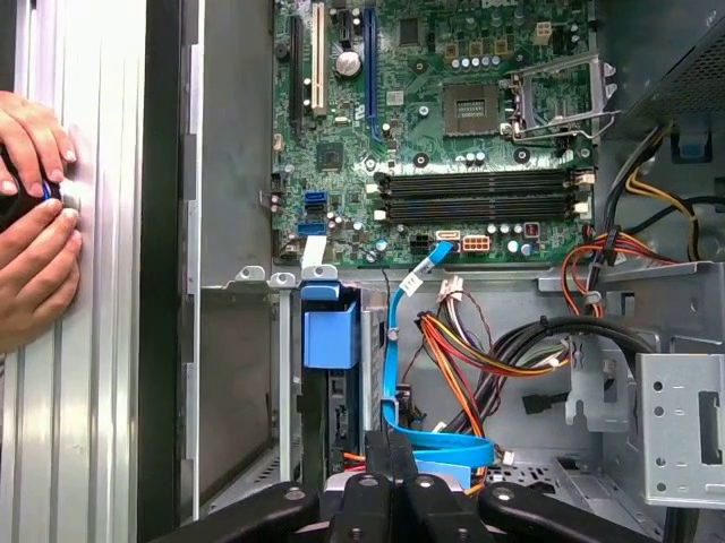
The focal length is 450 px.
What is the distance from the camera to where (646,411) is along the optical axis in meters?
0.18

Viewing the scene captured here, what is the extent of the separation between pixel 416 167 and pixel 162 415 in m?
0.24

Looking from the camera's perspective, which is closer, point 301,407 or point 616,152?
point 301,407

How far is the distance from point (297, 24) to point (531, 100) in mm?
196

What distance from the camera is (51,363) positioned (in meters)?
0.41

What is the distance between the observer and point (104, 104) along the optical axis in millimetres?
410

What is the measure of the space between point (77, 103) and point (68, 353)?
0.23 m

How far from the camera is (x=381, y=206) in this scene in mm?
338

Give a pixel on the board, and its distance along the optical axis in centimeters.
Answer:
(453, 113), 33.9 centimeters

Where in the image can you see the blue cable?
[395, 341]

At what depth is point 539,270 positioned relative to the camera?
1.095 feet

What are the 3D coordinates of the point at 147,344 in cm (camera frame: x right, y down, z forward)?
(-9.8, 3.1, 20.3)

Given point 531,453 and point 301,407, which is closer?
point 301,407

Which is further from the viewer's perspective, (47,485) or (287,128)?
(47,485)

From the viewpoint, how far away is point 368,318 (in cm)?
21.4

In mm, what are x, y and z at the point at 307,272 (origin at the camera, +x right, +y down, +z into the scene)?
(-25, -2, 208)

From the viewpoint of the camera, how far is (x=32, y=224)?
371 mm

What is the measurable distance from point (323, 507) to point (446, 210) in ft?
0.84

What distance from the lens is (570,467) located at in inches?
12.58
